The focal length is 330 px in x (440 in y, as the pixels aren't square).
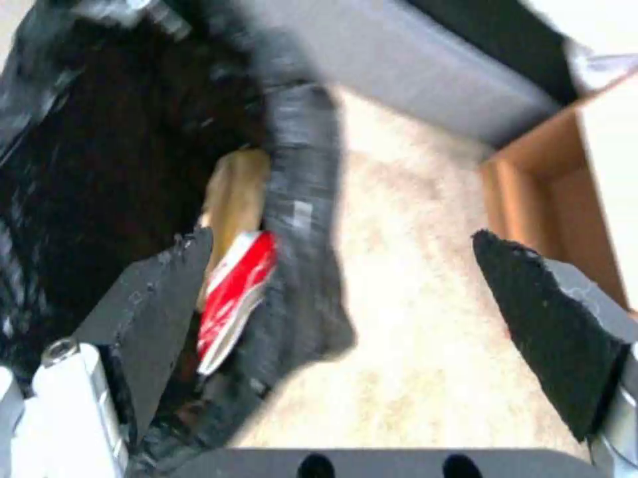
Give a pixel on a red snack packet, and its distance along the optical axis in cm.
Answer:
(236,293), 33.5 cm

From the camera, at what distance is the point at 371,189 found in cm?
73.7

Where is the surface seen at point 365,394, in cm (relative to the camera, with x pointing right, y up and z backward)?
(8.7, -21.9, -61.4)

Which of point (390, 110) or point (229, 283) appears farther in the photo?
point (390, 110)

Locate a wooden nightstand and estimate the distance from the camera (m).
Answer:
(558,186), 1.060 m

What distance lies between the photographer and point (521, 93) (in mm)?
836

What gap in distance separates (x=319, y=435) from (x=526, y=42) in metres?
0.785

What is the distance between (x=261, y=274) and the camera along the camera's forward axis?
13.37 inches

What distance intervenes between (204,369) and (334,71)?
22.96 inches

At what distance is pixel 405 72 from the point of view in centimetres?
72.9

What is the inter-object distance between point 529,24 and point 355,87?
15.25 inches

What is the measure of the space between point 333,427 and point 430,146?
611mm

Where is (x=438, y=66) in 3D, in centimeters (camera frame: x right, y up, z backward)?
(26.7, 29.3, -72.0)

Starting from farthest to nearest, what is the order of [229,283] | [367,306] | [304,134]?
[367,306], [229,283], [304,134]

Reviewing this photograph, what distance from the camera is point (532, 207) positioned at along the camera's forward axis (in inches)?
38.04

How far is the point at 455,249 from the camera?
2.772ft

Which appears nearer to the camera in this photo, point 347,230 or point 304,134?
point 304,134

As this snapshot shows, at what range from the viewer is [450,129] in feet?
3.058

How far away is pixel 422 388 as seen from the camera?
2.259 feet
